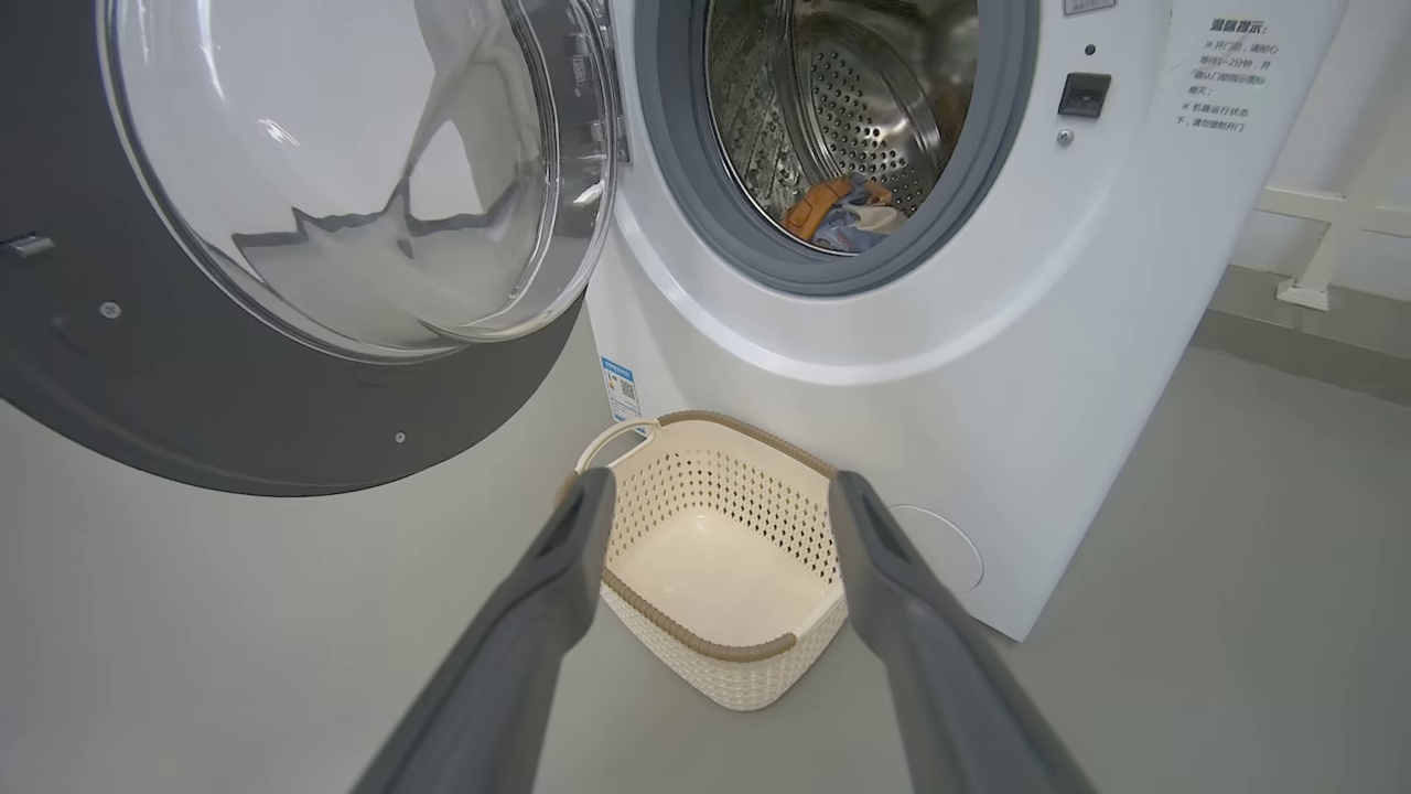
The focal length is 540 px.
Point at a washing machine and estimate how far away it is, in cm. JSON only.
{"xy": [884, 207], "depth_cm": 56.7}
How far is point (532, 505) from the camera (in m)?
0.68
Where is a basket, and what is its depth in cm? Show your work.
Pixel: (722, 586)
Opposite edges: (694, 412), (749, 709)
Size in the image = √((749 − 694)² + (709 − 412)²) = 302 px
Actual size ≈ 28.5 cm
Distance from the camera = focal length × actual size / size in the image = 540 × 28.5 / 302 = 51.0 cm
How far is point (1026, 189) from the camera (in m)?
0.31
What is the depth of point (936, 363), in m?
0.39
